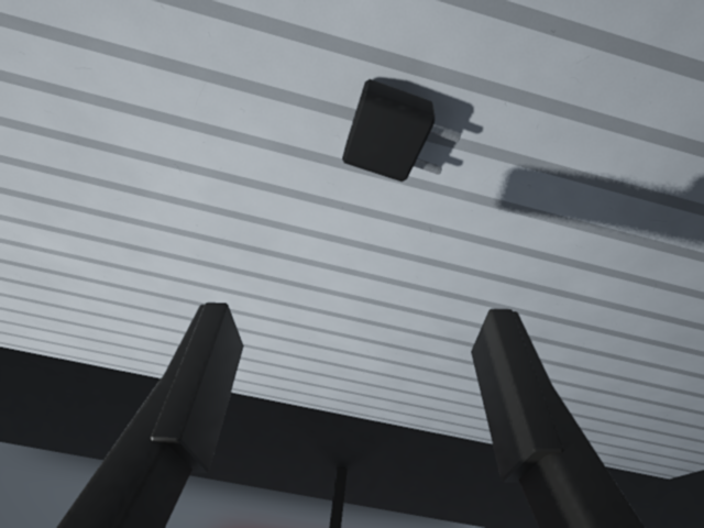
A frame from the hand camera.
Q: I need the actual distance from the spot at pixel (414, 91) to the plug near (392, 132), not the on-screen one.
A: Around 25 mm, point to point.
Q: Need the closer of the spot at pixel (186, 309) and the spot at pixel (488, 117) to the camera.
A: I'd say the spot at pixel (488, 117).
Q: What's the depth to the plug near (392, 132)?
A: Close to 159 mm.
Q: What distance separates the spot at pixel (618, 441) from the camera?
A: Maybe 422 mm.
